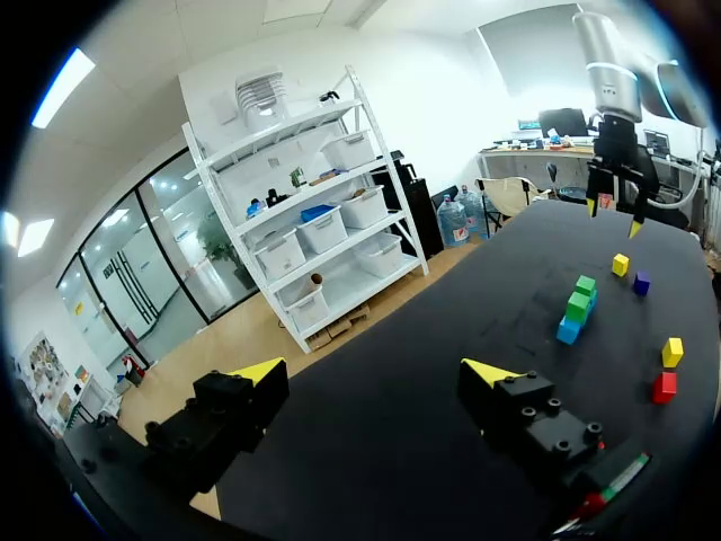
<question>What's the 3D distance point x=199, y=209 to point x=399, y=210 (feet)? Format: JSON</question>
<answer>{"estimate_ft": 7.6}</answer>
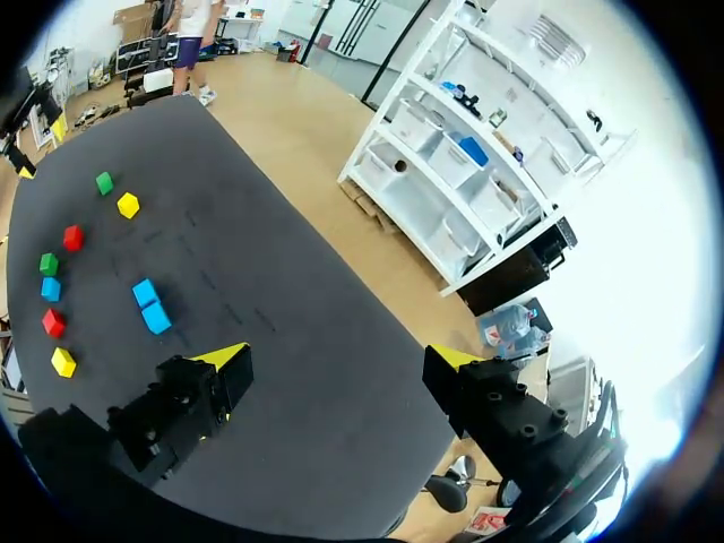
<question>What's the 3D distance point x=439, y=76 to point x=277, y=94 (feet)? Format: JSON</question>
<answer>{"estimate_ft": 5.9}</answer>
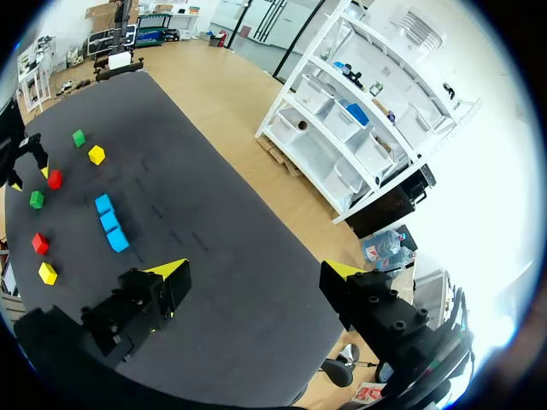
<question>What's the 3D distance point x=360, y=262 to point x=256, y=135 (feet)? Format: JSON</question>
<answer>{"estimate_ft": 5.2}</answer>
